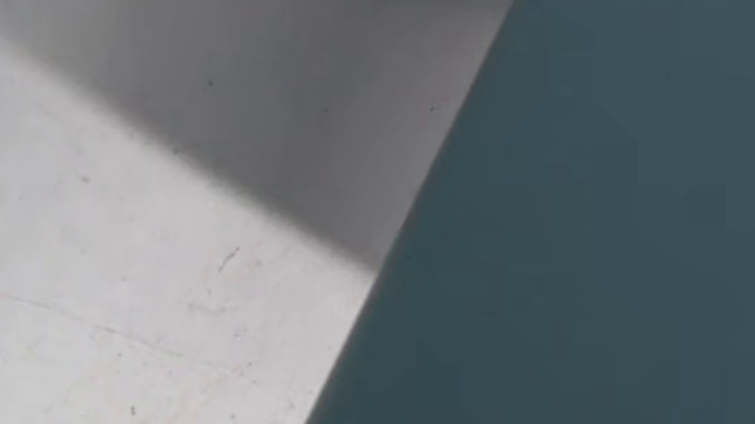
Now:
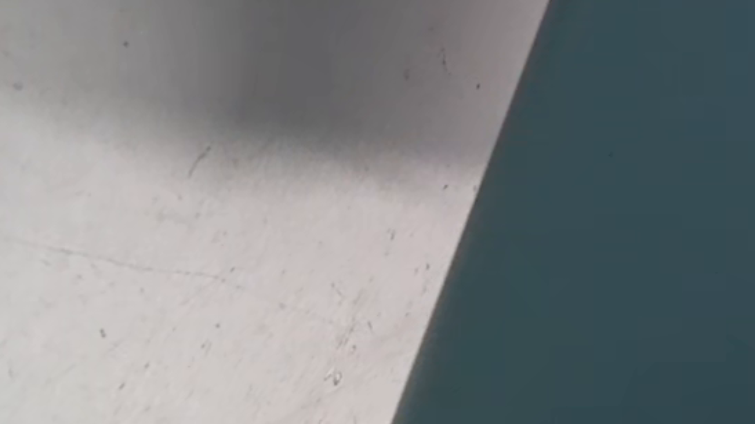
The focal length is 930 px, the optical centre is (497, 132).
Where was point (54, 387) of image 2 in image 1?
out of view
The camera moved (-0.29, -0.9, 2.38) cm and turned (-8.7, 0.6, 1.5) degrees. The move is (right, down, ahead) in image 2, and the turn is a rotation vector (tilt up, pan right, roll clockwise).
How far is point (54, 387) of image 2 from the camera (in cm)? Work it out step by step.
Match in image 1: out of view, so can't triangulate
Estimated depth ≈ 16.5 cm
